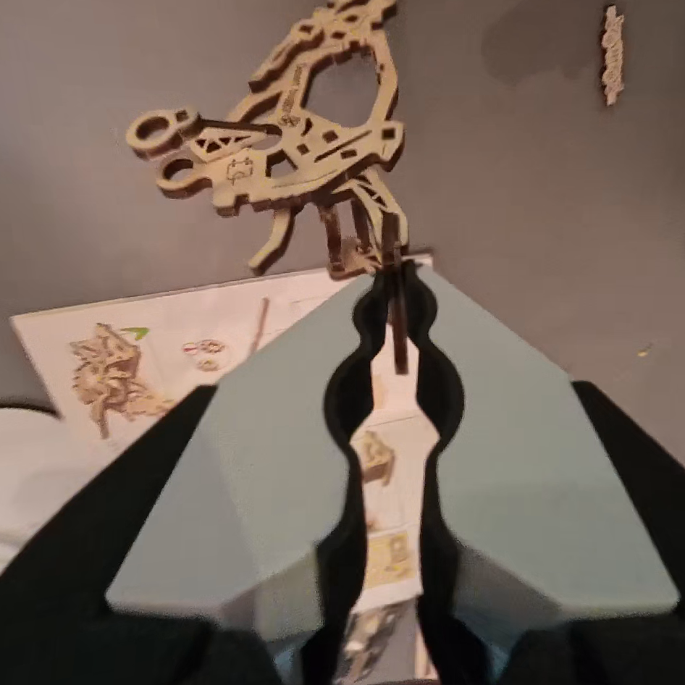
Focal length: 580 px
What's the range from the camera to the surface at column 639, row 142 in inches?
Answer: About 8.6 in
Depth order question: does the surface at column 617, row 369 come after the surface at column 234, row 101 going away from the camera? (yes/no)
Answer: Yes
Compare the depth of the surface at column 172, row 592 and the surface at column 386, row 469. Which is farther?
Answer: The surface at column 386, row 469
